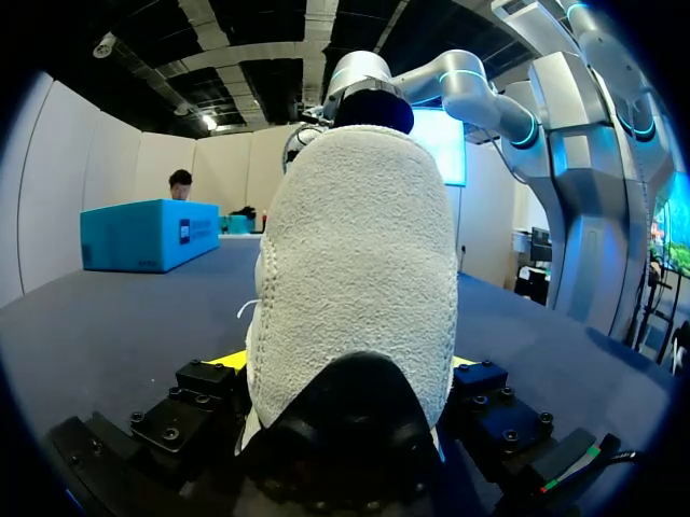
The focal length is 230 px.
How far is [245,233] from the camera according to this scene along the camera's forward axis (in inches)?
71.64

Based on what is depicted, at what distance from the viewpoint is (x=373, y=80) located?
5.71 inches

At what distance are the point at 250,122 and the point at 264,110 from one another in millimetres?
580

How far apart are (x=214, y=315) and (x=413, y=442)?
0.233 m

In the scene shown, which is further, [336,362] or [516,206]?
[516,206]

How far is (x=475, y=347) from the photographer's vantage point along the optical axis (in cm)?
17.4

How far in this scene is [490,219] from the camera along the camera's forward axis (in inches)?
89.07

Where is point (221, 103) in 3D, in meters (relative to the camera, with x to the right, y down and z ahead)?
(-2.726, -3.596, 3.631)

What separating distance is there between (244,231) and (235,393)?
6.403 feet

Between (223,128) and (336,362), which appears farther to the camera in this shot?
(223,128)

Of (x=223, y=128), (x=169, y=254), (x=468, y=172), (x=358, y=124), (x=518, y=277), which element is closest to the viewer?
(x=358, y=124)

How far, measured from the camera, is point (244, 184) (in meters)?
2.290

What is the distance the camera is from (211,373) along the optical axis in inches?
2.49

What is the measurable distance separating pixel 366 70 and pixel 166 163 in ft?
9.101

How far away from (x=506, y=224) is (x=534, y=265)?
62.6 centimetres

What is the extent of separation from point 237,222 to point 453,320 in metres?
1.973

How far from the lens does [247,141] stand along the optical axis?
7.194 ft

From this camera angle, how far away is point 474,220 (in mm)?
2269

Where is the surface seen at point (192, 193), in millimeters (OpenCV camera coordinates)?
(-1866, -877, 2282)

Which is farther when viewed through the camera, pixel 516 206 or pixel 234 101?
pixel 234 101

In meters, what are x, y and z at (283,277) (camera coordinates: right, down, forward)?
(-0.016, 0.004, 0.061)

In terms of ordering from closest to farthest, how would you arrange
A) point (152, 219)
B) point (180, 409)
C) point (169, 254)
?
1. point (180, 409)
2. point (152, 219)
3. point (169, 254)

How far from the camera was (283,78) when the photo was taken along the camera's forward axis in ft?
11.160
